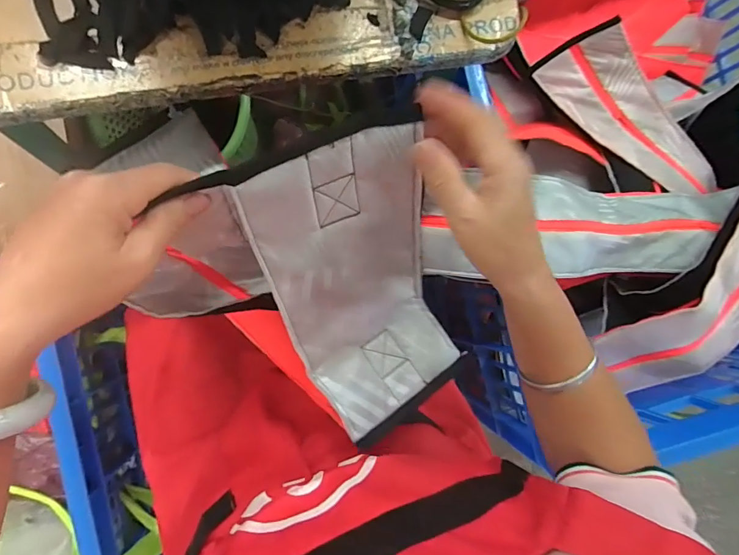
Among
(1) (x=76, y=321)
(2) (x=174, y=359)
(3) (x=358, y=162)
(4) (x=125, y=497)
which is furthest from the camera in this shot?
(4) (x=125, y=497)

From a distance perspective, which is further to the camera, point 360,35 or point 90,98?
point 360,35

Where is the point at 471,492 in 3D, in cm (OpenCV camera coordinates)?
(7.2, 15.3, 32.2)

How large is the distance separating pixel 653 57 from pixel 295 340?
3.033 ft

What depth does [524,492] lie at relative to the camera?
296 mm

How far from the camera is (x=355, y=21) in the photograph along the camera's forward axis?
37.2 centimetres

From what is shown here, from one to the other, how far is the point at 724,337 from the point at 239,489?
655mm

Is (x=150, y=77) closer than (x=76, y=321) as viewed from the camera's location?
No

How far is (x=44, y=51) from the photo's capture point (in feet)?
1.086

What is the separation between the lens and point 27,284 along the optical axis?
0.730ft

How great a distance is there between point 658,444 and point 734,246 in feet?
1.991

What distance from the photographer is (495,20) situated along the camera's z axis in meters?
0.389

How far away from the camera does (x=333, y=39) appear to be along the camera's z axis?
0.369 meters

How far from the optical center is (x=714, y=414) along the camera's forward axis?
2.580 feet

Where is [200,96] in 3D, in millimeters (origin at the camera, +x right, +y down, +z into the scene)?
(-133, -142, 357)

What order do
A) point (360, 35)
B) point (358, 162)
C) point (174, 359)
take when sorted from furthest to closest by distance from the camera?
point (174, 359), point (360, 35), point (358, 162)

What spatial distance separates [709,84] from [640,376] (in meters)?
0.616

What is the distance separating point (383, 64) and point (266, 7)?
10.1 cm

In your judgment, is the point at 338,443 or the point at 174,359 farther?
the point at 174,359

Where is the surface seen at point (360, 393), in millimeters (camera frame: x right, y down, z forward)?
(-8, 103, 406)

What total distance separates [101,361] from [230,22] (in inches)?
22.96

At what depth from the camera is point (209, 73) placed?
35.1 centimetres

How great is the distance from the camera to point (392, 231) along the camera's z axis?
373 millimetres
